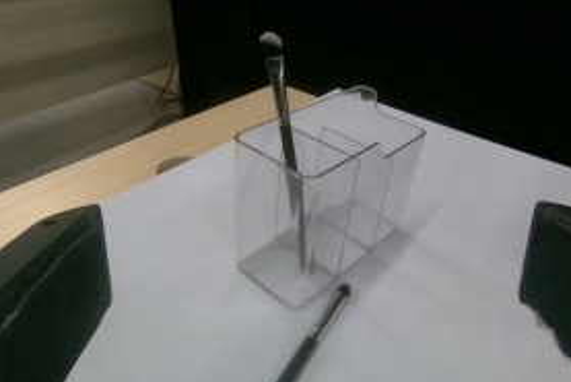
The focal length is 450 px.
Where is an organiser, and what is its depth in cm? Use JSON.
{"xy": [320, 211], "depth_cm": 24.3}
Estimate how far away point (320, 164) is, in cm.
28.8
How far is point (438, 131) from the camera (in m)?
0.495
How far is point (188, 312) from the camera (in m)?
0.276
